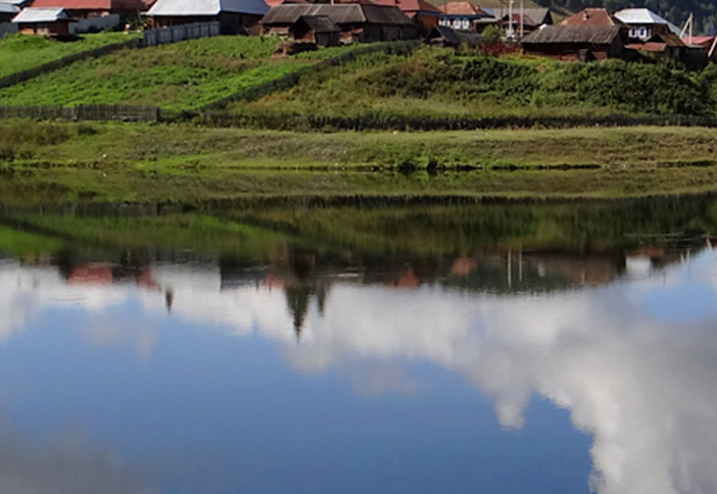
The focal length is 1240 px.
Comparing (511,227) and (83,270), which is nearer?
(83,270)

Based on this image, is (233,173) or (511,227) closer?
(511,227)

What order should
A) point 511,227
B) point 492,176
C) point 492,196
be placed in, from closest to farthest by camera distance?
point 511,227 → point 492,196 → point 492,176

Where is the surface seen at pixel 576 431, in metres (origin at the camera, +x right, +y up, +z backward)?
(3.15, -2.67, -17.79)

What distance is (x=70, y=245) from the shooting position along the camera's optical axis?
40817 millimetres

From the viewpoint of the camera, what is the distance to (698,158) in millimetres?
71306

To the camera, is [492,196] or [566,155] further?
[566,155]

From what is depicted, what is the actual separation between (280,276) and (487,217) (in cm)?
1421

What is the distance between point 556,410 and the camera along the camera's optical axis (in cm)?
1892

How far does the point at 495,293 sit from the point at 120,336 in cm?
872

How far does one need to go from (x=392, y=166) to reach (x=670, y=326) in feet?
143

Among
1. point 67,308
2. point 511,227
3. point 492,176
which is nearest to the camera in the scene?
point 67,308

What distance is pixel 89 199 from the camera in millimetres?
56696

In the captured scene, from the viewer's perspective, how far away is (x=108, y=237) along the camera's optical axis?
4272 cm

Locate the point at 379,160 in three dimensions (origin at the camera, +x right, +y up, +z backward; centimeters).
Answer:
(120, 479, -6888)

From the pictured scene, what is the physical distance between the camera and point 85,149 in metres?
76.6

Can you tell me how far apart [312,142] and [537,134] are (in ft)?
43.0

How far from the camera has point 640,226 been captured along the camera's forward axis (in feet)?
140

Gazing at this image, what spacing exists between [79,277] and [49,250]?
232 inches

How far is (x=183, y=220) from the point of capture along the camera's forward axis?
47239mm

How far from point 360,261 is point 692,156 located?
4167 cm

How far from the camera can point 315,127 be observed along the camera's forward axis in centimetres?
7519

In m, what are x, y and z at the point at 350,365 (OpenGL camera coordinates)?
(-0.11, -2.12, -22.45)
